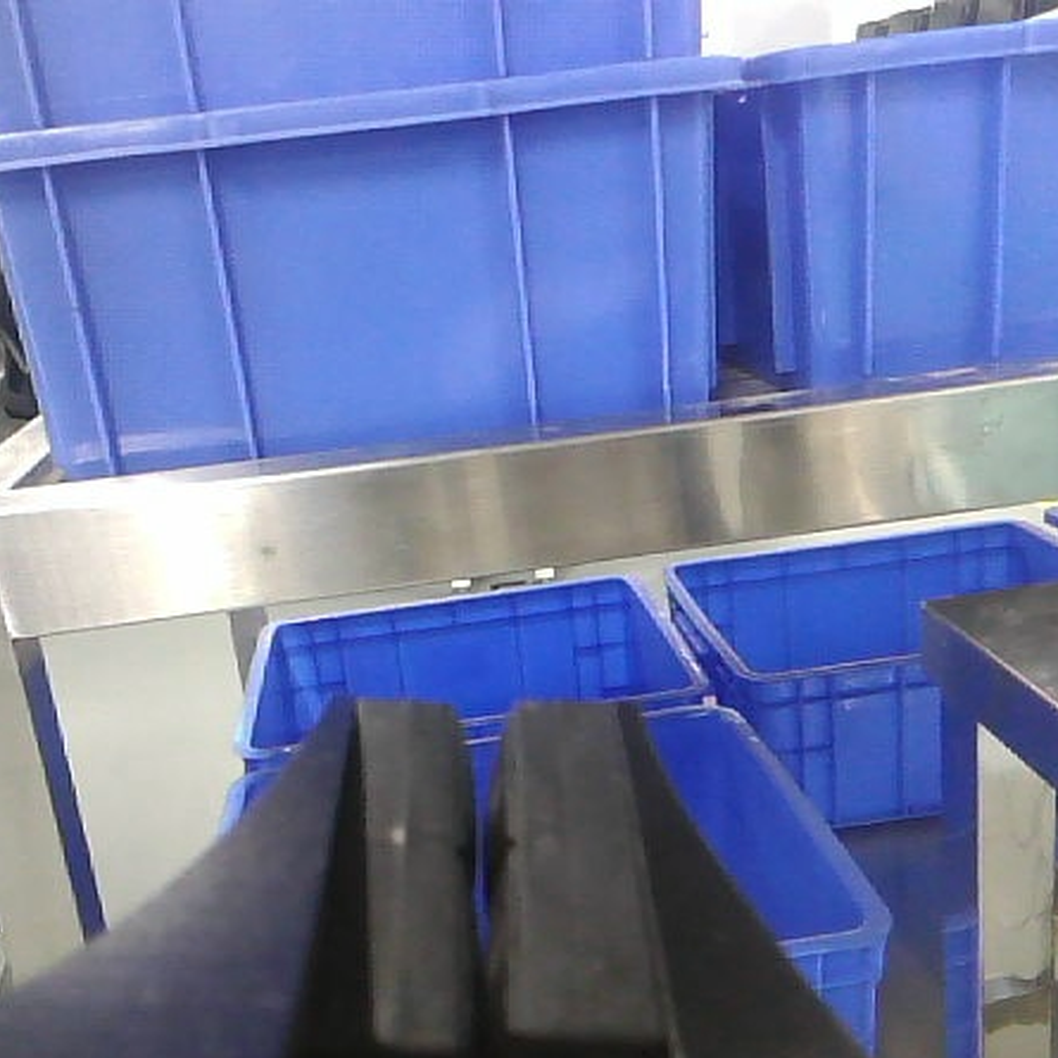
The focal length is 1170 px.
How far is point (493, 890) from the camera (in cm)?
9.5
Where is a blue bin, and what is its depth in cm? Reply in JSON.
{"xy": [462, 260], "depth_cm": 54.3}
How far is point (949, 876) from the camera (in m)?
0.564
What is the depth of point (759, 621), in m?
1.339
